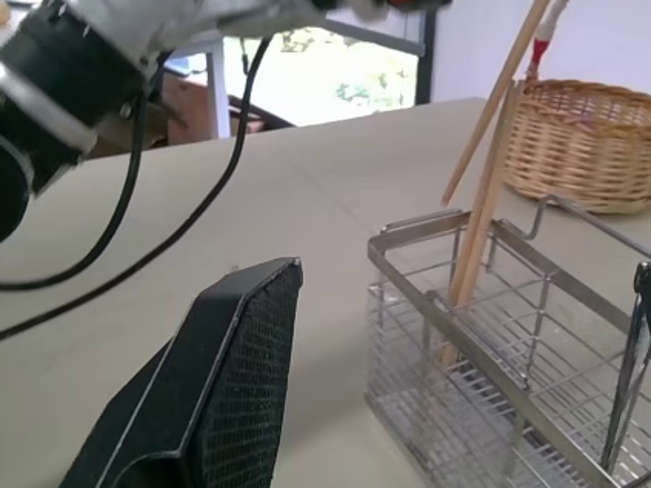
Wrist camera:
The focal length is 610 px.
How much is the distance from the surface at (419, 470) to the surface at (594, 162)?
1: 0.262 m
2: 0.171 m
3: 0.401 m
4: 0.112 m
3
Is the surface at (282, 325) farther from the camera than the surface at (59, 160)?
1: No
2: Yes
1
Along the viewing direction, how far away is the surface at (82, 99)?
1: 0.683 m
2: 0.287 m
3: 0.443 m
2
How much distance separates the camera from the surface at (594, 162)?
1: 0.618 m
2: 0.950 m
1
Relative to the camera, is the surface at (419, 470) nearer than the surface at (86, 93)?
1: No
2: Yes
1
